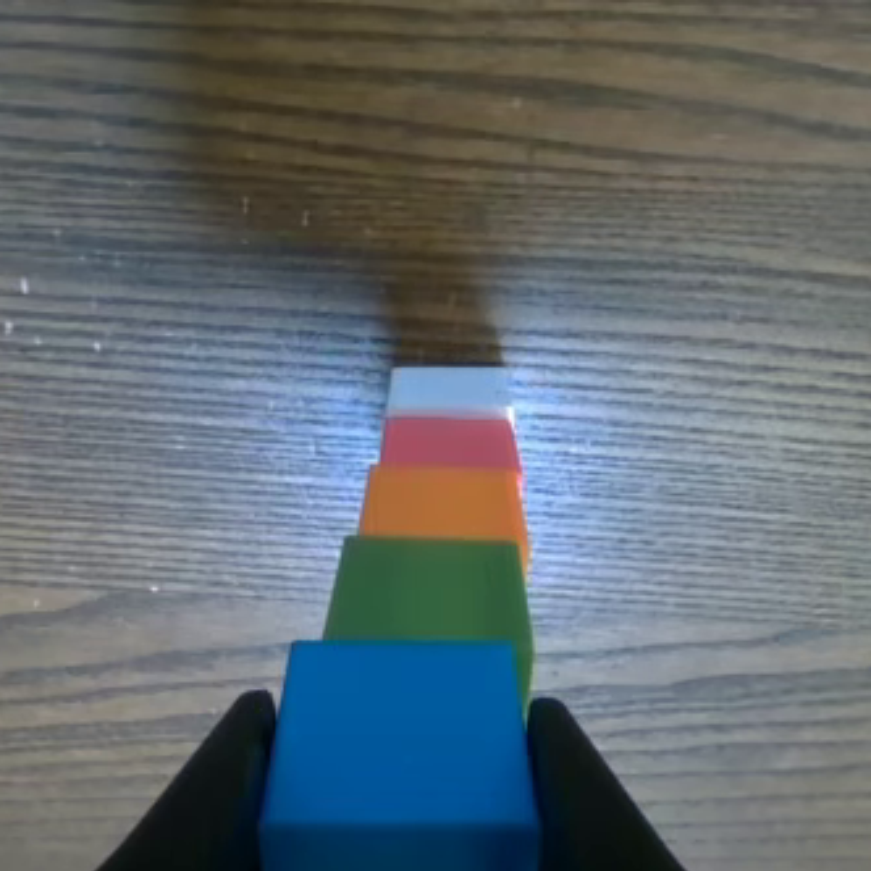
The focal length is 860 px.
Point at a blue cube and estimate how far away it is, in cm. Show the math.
Position in the image: (397, 809)
Edge pixels: (266, 793), (531, 793)
Apparent size = 531 − 266 = 265 px
Actual size ≈ 2.5 cm
Depth = focal length × actual size / apparent size = 860 × 2.5 / 265 = 8.1 cm
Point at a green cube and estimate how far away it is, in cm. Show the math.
Position in the image: (428, 591)
Edge pixels: (338, 583), (530, 626)
Apparent size = √((530 − 338)² + (626 − 583)²) = 197 px
Actual size ≈ 2.6 cm
Depth = focal length × actual size / apparent size = 860 × 2.6 / 197 = 11.4 cm
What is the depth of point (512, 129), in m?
0.175
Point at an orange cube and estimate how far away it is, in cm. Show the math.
Position in the image: (428, 499)
Edge pixels: (369, 490), (524, 519)
Apparent size = √((524 − 369)² + (519 − 490)²) = 158 px
Actual size ≈ 2.5 cm
Depth = focal length × actual size / apparent size = 860 × 2.5 / 158 = 13.6 cm
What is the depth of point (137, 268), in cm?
18.9
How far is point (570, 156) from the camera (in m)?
0.177
